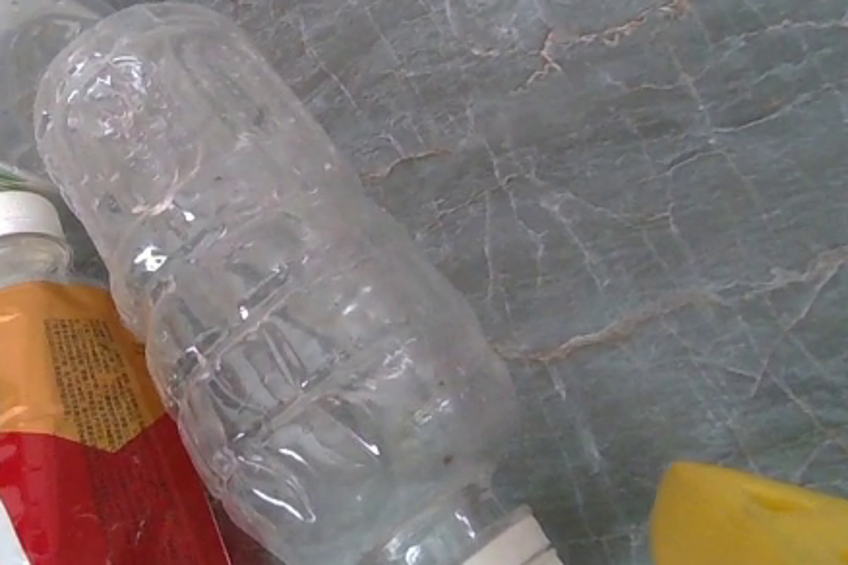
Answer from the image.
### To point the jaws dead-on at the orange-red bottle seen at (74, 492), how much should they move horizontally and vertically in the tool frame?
Left 5.3 cm / down 5.0 cm.

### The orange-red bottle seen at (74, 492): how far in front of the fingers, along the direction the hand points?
4.9 cm.

